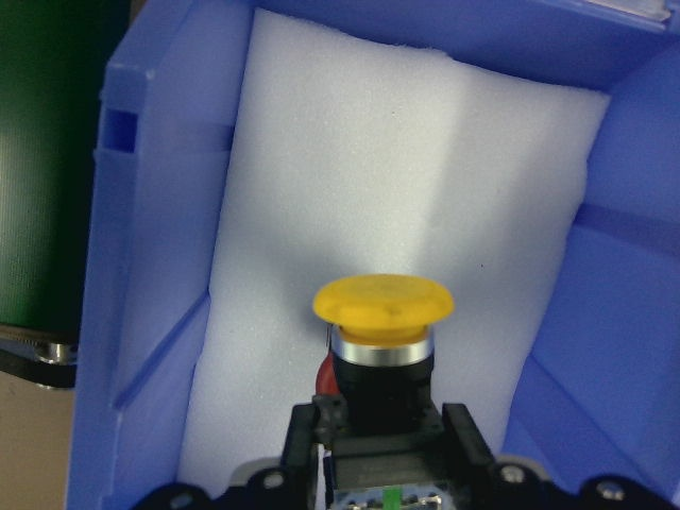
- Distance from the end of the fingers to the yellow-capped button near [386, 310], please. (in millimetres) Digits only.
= 42
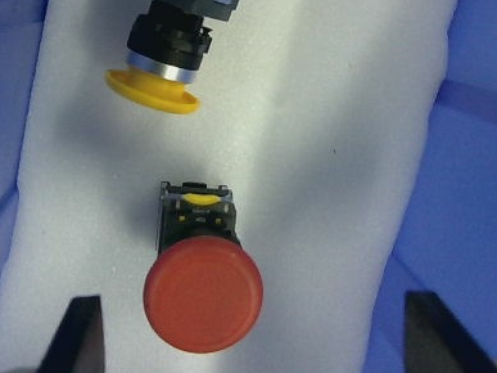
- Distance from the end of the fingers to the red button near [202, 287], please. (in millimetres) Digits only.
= 31
